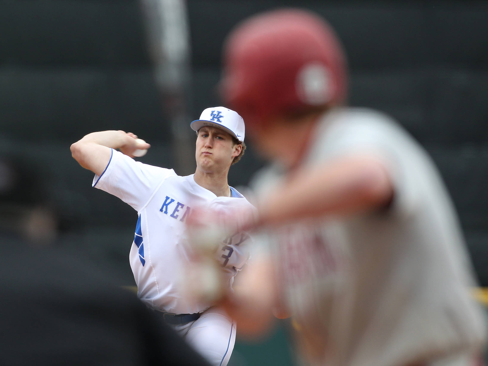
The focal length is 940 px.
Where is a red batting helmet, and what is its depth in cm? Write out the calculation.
Position in the image: (282, 66)
Edges: (221, 81), (343, 52)
Span in pixels = sqrt((343 - 221)^2 + (81 - 52)^2) = 125 px
Real span ≈ 25.1 cm
Distance from the camera = focal length * real span / span in pixels = 940 * 25.1 / 125 = 188.8 cm
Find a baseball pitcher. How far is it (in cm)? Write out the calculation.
Position in the image: (171, 216)
Edges: (134, 135), (213, 364)
Span in pixels = sqrt((213 - 134)^2 + (364 - 135)^2) = 242 px
Real span ≈ 87.6 cm
Distance from the camera = focal length * real span / span in pixels = 940 * 87.6 / 242 = 340.3 cm
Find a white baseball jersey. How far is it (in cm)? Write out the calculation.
Position in the image: (166, 228)
Edges: (112, 149), (205, 307)
Span in pixels = sqrt((205 - 112)^2 + (307 - 149)^2) = 183 px
Real span ≈ 66.1 cm
Distance from the camera = focal length * real span / span in pixels = 940 * 66.1 / 183 = 339.5 cm
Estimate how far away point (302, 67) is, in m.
1.86
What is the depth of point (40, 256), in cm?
190.9
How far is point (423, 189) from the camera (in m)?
1.82
